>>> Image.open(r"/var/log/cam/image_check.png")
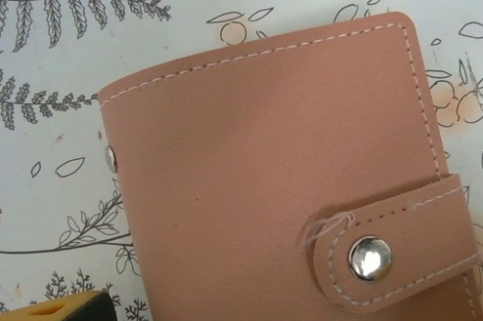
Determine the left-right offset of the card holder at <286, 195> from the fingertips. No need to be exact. left: 3 mm
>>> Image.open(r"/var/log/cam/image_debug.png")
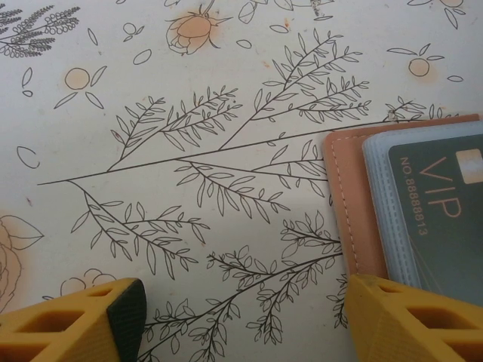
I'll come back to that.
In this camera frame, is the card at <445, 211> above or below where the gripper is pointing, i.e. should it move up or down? up
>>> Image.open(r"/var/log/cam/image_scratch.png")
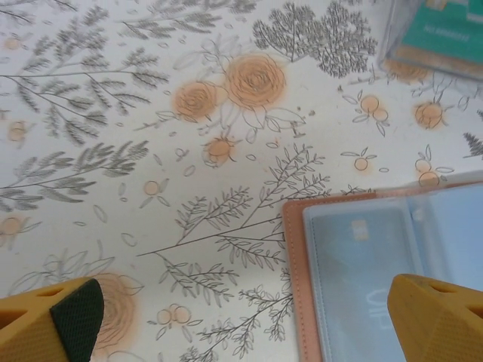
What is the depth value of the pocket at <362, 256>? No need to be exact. 166 mm
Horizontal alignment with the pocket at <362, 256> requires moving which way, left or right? right
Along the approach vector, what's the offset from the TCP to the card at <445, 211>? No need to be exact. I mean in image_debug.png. 11 mm
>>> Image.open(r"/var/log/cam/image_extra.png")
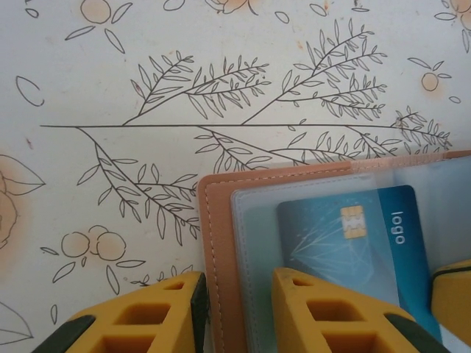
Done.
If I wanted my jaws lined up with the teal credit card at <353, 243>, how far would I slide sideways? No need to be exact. right: 41 mm
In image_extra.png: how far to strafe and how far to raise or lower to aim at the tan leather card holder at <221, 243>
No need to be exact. left: 6 mm / up: 10 mm
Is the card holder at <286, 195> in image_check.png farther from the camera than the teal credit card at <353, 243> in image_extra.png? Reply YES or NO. NO
